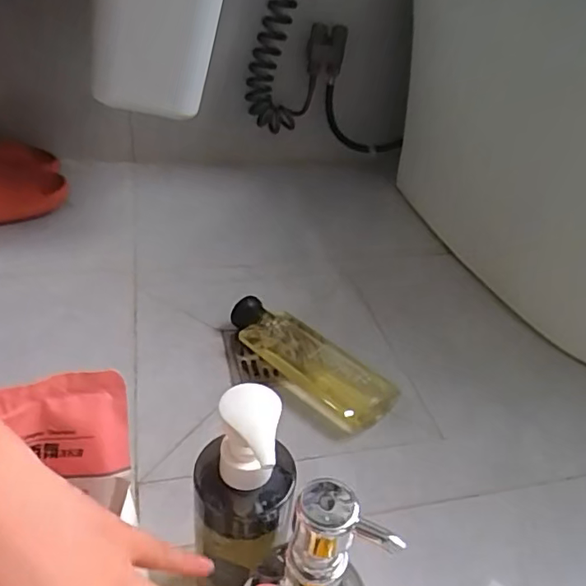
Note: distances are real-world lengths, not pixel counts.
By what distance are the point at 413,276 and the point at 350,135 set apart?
0.335 metres

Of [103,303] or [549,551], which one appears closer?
[549,551]

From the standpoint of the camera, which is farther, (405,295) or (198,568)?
(405,295)

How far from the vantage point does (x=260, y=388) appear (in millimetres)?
296

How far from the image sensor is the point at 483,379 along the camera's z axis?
24.99 inches

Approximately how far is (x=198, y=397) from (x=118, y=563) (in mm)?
365

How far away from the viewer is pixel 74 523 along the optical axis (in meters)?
0.215

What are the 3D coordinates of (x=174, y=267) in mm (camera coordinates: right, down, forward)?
(-164, -36, 737)

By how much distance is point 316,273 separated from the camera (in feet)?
2.439

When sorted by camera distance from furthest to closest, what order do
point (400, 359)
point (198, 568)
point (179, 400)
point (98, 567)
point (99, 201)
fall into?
point (99, 201), point (400, 359), point (179, 400), point (198, 568), point (98, 567)

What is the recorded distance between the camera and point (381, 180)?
98.2 centimetres

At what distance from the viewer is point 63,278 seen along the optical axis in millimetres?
692

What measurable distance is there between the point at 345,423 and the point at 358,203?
45.8 centimetres

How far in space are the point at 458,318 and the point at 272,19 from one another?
536mm

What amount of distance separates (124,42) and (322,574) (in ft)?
2.535

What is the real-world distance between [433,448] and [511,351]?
211mm

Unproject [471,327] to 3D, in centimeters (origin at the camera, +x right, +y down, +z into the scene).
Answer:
(23.5, 4.6, 70.4)

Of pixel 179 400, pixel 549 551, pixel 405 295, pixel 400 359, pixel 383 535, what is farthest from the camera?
pixel 405 295

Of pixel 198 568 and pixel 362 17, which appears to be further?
pixel 362 17

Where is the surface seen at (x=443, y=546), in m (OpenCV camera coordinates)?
(0.124, 0.210, 0.442)

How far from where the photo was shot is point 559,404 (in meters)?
0.609

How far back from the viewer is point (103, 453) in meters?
0.302

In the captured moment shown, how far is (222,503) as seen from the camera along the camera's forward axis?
0.307 metres
